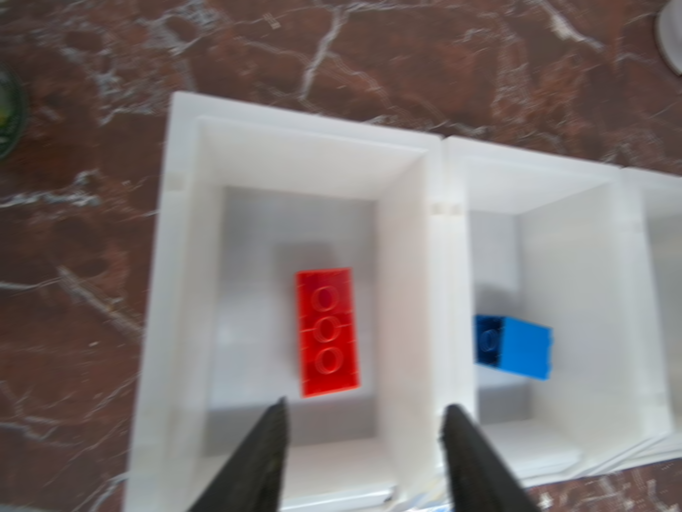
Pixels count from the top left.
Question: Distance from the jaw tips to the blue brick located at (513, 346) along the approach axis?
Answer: 9.0 cm.

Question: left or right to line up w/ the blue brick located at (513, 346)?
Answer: Right.

